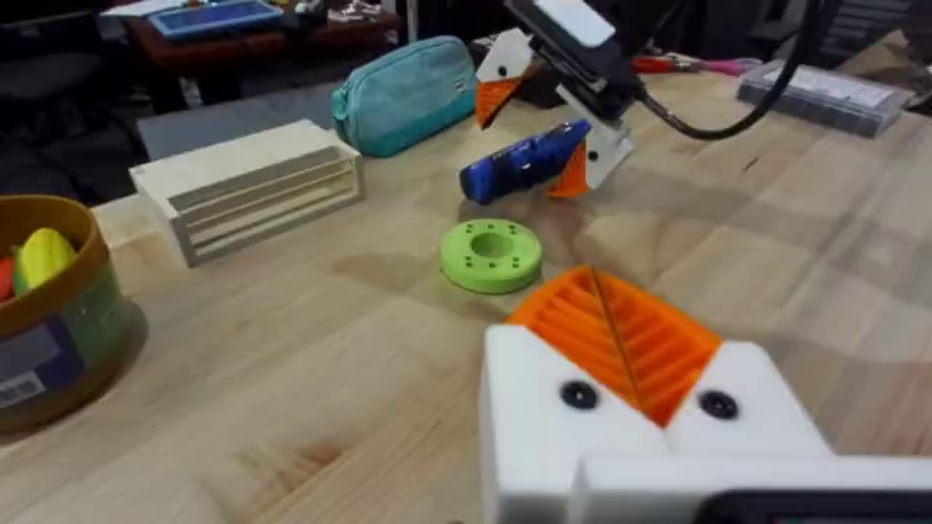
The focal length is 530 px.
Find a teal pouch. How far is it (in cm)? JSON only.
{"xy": [405, 95], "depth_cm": 63.6}
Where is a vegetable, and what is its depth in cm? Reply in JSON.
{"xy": [47, 252], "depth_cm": 33.9}
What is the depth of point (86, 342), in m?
0.326
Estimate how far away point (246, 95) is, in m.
1.545
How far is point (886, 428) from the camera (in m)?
0.344
